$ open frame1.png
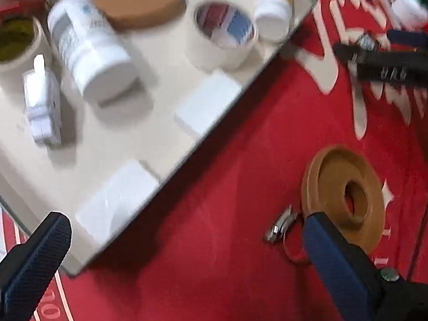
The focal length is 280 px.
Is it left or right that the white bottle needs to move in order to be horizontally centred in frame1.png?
right
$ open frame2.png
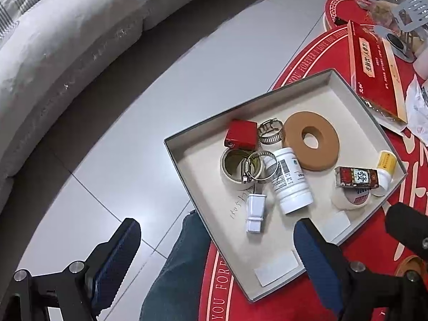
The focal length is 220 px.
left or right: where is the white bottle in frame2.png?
right
